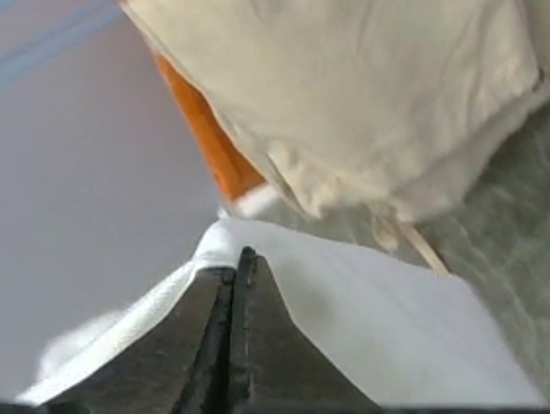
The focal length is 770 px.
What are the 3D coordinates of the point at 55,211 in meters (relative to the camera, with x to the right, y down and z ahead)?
(-0.202, 0.004, 0.706)

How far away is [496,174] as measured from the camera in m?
0.696

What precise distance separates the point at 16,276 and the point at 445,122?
0.441m

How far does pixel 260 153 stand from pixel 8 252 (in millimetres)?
294

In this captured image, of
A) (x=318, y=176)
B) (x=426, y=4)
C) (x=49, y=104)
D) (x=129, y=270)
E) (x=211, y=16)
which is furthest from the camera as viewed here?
(x=129, y=270)

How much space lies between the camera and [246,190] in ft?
2.212

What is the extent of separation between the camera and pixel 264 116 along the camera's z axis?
49.9cm

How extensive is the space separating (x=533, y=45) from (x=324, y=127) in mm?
172

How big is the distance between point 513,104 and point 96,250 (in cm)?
42.1

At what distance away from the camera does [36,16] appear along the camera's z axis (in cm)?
56.6

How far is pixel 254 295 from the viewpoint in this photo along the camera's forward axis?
121 mm

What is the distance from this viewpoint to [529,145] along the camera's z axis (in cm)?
69.4

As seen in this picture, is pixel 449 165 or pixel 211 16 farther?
pixel 449 165

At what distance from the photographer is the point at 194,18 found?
1.521ft

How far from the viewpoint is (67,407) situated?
0.256 feet

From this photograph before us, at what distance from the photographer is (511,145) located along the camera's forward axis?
27.63 inches

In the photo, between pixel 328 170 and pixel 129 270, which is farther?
pixel 129 270

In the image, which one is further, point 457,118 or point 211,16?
point 457,118

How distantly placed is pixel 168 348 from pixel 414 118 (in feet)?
1.455

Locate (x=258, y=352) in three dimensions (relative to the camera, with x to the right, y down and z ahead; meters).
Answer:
(-0.002, 0.018, 0.096)

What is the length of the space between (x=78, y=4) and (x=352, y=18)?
219mm

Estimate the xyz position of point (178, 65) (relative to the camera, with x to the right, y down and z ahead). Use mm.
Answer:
(-62, -90, 487)

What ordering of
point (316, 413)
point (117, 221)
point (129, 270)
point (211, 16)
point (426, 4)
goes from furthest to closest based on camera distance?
point (129, 270) > point (117, 221) > point (426, 4) > point (211, 16) > point (316, 413)
